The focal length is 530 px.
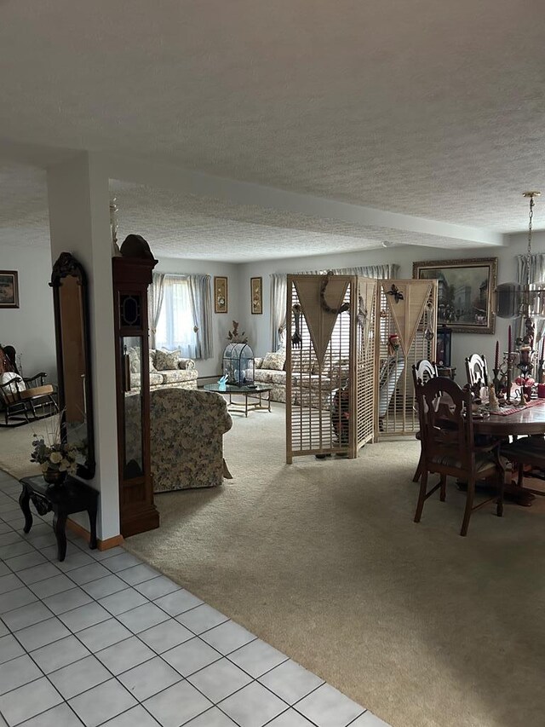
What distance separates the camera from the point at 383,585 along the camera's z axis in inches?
122

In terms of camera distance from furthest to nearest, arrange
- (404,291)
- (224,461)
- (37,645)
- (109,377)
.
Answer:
(404,291) > (224,461) > (109,377) > (37,645)

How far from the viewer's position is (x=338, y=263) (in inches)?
371

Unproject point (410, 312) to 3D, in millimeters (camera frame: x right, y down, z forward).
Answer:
(1655, -615, 6438)

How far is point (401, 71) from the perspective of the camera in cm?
209

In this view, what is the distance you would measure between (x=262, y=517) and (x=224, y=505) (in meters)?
0.41

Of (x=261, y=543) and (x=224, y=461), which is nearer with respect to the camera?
(x=261, y=543)

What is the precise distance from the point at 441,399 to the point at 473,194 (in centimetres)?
176

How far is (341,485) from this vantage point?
16.0 feet

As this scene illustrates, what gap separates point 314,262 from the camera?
984 centimetres

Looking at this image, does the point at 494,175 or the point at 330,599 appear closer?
the point at 330,599

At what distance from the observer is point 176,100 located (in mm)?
2396

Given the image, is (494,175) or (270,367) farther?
(270,367)

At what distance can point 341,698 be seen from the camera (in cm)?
221

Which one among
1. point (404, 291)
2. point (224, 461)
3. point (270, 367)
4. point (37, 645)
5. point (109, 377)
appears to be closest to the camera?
point (37, 645)

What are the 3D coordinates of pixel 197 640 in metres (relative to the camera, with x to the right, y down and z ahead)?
(-0.36, 1.34, 2.59)

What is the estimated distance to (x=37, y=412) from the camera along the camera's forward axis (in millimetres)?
7902

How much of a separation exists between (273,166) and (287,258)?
6684mm

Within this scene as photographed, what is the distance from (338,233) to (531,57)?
399cm

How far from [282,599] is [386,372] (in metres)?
3.84

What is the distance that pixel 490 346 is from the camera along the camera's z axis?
7391mm

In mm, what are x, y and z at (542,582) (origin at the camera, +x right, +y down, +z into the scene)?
(1573, 1277, 3121)

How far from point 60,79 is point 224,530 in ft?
9.67
